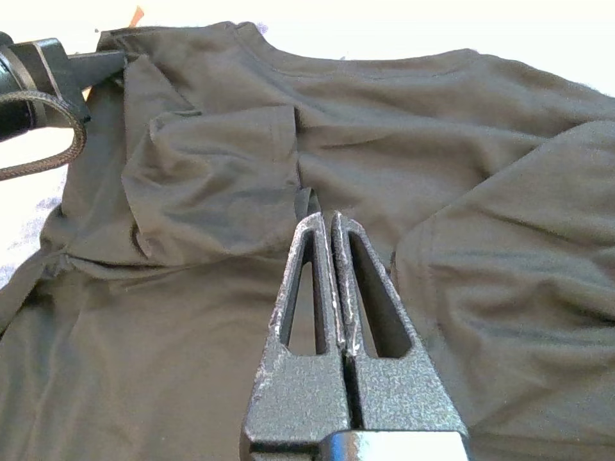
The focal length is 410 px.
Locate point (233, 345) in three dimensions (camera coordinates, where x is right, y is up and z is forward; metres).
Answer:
(-0.045, -0.069, 0.246)

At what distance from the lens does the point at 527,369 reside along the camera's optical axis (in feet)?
0.63

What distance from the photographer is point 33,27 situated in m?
0.46

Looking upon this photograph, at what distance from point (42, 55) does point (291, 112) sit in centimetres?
15.1

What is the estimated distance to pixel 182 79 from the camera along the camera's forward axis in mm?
329

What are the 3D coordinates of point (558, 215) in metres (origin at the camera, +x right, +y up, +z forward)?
(0.132, 0.008, 0.220)

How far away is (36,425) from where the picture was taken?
25.7 cm

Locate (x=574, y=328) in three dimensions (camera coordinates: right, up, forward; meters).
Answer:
(0.128, -0.047, 0.199)

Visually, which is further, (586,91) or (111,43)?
(111,43)

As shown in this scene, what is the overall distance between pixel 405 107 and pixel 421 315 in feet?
0.46

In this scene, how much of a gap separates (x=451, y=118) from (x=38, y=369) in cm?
32.5

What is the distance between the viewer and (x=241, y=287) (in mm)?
259

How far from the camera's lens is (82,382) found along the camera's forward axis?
26.3 centimetres

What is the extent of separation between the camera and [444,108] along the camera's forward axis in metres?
0.27

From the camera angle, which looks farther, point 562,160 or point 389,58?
point 389,58

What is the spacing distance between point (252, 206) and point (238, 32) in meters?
0.19

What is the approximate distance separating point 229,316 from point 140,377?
0.225ft

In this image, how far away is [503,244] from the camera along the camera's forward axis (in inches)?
8.93

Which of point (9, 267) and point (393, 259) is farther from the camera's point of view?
point (9, 267)

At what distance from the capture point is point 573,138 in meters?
0.23

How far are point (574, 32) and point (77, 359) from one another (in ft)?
1.30
